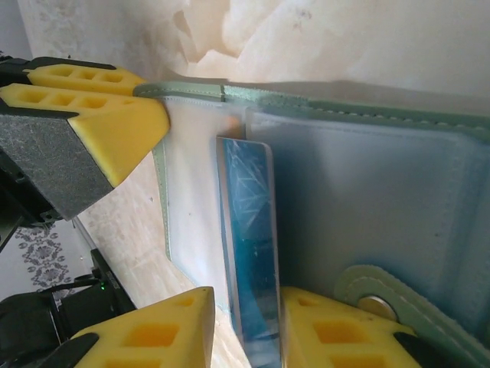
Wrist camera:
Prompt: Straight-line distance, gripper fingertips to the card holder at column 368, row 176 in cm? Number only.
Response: 5.2

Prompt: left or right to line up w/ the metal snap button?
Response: right

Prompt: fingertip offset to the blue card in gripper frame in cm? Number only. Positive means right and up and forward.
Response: (0.1, 2.4, 0.3)

